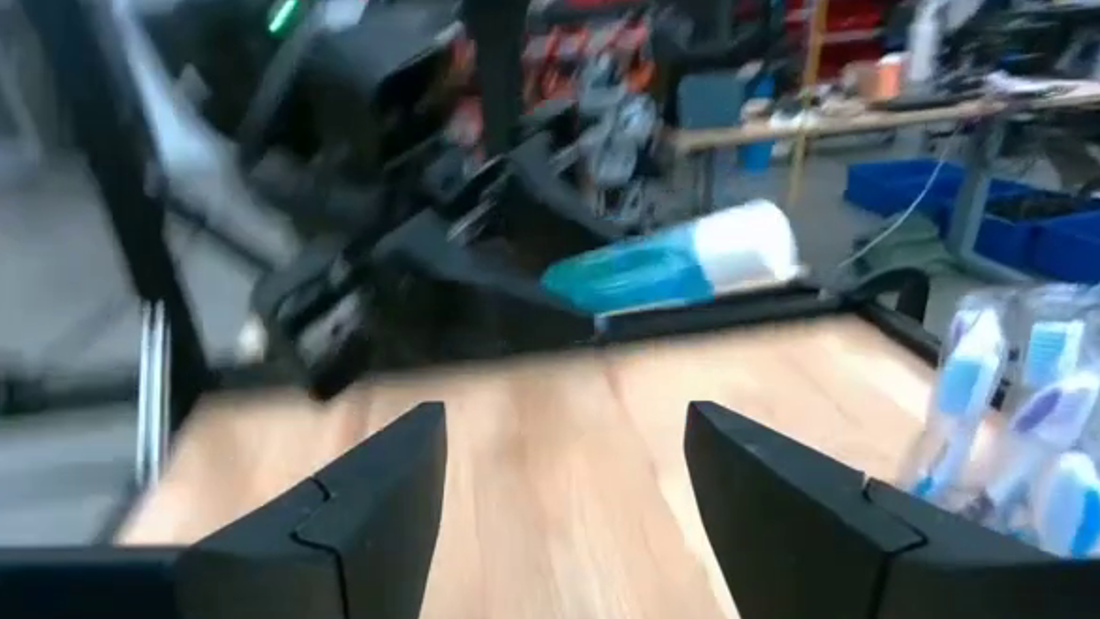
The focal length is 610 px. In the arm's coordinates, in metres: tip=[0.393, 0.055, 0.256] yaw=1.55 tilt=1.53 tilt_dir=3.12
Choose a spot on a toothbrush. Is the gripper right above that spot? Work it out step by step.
Toothbrush: pixel (1065, 490)
Where the gripper would land: below the picture
Error right in the picture ≈ 0.152 m
Error up in the picture ≈ 0.054 m
Picture right, in the arm's axes = (cos(yaw), sin(yaw)) = (cos(1.55), sin(1.55)) = (0.021, 1.000)
Picture up, in the arm's axes = (-sin(yaw), cos(yaw)) = (-1.000, 0.021)
Move = error right · picture right + error up · picture up = 0.152 · (0.021, 1.000) + 0.054 · (-1.000, 0.021) = (-0.051, 0.153) m
Target = tip + move = (0.393, 0.055) + (-0.051, 0.153) = (0.342, 0.208) m
Length of the move = √((-0.051)² + 0.153²) = 0.161 m
Lined up (within 0.02 m)? 0.161 ≥ 0.02, so no
